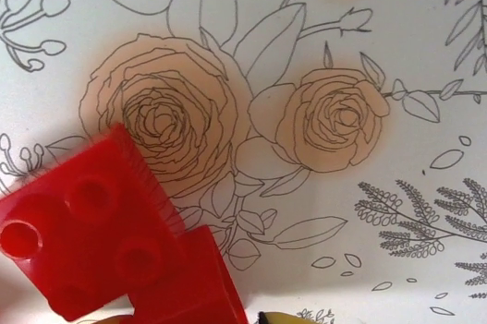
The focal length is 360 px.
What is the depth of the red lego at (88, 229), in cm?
7.5
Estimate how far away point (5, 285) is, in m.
0.098
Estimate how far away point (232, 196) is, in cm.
9.3
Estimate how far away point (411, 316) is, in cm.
11.2
